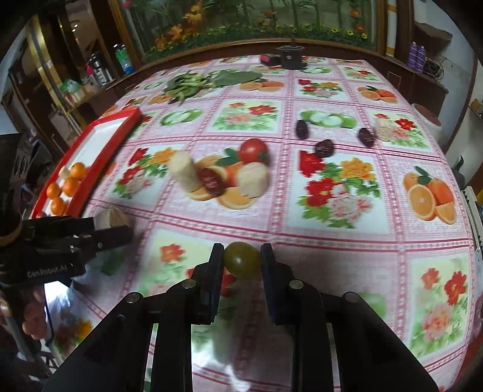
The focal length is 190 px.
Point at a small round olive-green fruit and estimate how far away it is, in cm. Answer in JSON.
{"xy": [242, 258], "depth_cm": 10.8}
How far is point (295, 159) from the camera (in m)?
0.192
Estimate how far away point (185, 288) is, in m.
0.072
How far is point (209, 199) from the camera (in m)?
0.182
